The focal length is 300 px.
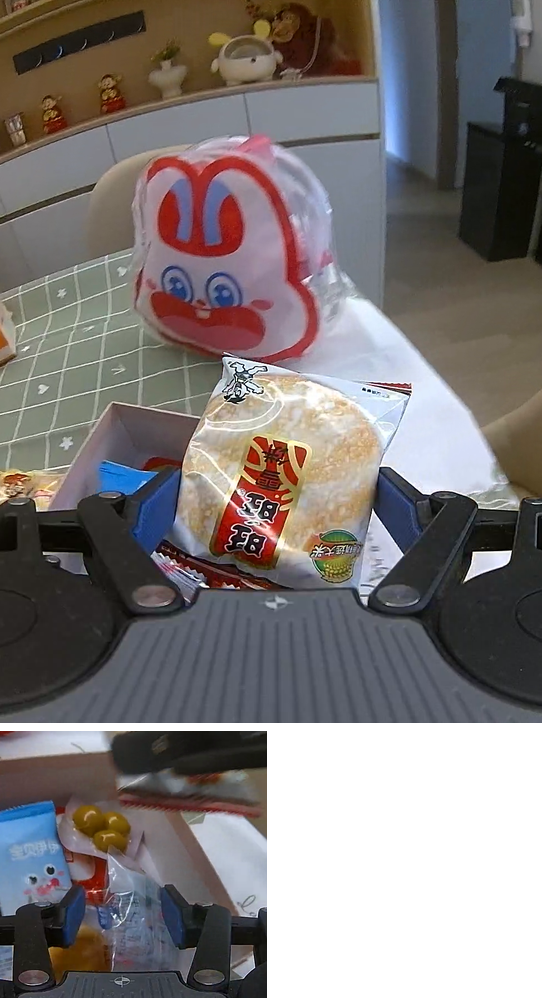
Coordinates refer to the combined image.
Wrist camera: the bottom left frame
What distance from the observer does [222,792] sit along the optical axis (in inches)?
5.32

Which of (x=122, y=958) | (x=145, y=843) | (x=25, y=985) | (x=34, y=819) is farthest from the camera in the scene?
(x=145, y=843)

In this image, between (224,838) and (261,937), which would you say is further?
(224,838)

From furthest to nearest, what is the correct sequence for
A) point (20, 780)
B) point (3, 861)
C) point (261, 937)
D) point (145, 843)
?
point (145, 843), point (20, 780), point (3, 861), point (261, 937)

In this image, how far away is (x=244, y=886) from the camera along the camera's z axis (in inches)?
11.33

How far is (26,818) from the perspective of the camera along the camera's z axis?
19.9 cm

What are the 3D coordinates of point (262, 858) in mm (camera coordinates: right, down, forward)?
(146, -3, 315)

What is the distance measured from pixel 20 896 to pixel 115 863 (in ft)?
0.227

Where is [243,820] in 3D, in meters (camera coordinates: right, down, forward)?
(0.131, -0.050, 0.337)

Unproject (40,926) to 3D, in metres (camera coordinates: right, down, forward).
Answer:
(-0.028, 0.020, 0.087)

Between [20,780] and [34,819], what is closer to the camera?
[34,819]

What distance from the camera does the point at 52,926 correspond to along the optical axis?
9.7cm

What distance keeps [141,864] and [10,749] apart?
7.59 inches

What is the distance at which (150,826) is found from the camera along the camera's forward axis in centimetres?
26.6

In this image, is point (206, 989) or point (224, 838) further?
point (224, 838)

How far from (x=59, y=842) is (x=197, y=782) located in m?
0.109

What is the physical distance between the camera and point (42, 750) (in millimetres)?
304

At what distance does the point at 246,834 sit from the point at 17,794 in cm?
24.8

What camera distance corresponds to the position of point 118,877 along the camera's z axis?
0.480 feet

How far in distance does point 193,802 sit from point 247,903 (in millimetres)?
184

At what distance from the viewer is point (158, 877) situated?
26.5 cm

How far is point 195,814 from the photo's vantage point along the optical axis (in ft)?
1.043

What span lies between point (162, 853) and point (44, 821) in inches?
4.10
